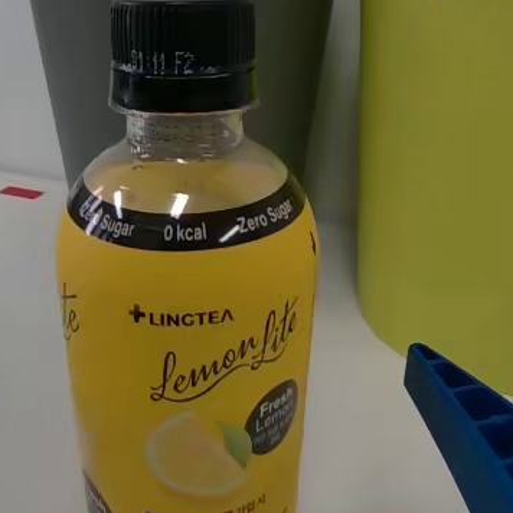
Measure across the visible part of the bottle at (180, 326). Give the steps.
Physical size ≈ 5.7 cm
Edge pixels: (64, 326), (311, 326)
Size in the image = 311 - 64 = 247 px
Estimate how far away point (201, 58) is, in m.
0.11
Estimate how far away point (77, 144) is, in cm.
34.7
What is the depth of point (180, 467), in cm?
12.7
